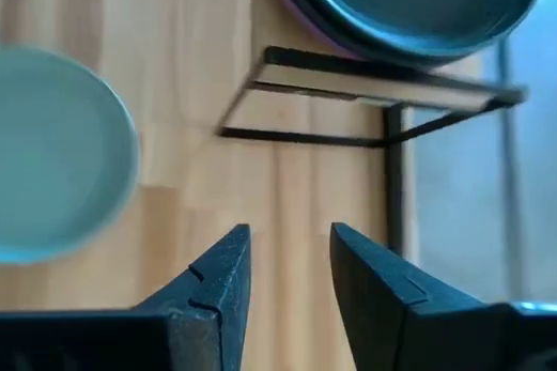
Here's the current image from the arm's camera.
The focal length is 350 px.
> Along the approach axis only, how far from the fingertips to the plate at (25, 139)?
Roughly 209 millimeters ahead of the tips.
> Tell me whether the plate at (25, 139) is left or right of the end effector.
Left, no doubt.
